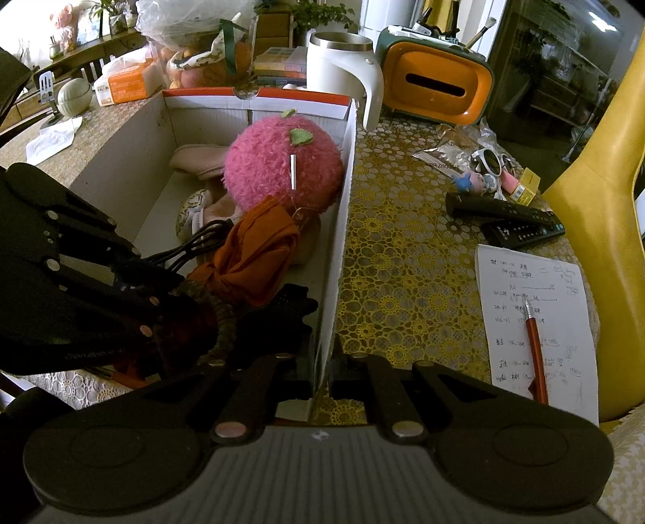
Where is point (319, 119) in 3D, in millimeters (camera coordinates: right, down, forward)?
(-1, -150, 278)

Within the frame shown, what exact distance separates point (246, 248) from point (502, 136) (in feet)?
6.89

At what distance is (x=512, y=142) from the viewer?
1625 mm

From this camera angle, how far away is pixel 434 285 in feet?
0.92

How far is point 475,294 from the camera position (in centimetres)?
27.9

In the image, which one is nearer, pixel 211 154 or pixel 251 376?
pixel 251 376

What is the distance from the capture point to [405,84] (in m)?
0.40

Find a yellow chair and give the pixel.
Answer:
[596,201]

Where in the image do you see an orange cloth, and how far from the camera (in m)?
[258, 258], 0.195 m

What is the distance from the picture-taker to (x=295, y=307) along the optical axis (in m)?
0.20

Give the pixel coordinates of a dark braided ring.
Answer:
(226, 327)

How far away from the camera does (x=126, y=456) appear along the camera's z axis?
0.131 feet

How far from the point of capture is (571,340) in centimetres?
25.3

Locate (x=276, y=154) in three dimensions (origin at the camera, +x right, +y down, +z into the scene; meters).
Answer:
(-0.031, -0.081, 0.201)

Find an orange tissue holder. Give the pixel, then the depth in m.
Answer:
[435,81], 0.387 m

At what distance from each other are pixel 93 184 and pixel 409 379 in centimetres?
26.8

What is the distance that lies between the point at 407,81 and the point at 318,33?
0.16 metres

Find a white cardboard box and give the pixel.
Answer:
(343, 225)

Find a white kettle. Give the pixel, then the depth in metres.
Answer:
(343, 72), 0.347 metres

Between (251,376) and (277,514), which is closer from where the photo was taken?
(277,514)

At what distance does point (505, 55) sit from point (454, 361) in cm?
169.2

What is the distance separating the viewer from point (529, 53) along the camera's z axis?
1.31 meters
